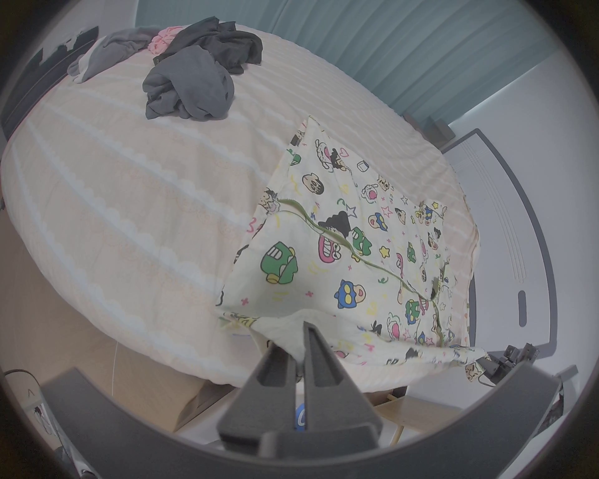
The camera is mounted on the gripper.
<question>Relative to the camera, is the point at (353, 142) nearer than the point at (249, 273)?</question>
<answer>no</answer>
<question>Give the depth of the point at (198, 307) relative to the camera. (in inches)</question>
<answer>5.3 inches</answer>
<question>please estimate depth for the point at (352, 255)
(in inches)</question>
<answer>9.0 inches</answer>
